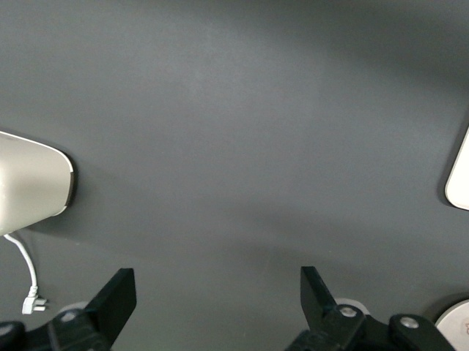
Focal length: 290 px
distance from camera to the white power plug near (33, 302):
58.4 cm.
